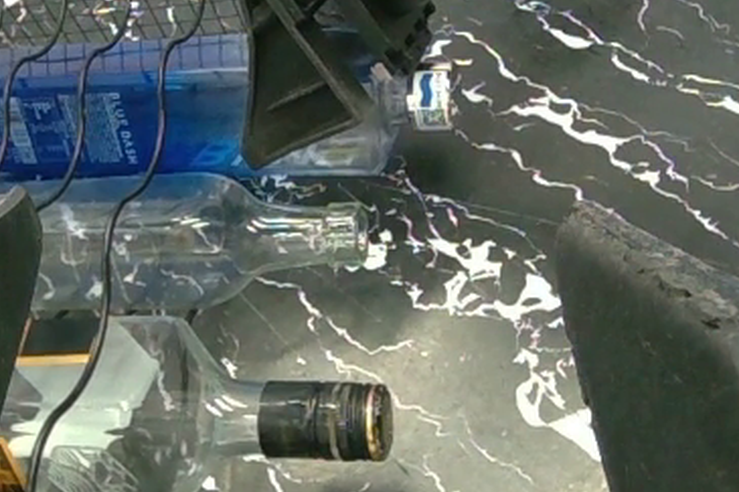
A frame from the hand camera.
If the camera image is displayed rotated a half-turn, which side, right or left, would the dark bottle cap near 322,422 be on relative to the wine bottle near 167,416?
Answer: left
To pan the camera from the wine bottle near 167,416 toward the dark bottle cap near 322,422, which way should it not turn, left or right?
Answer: left
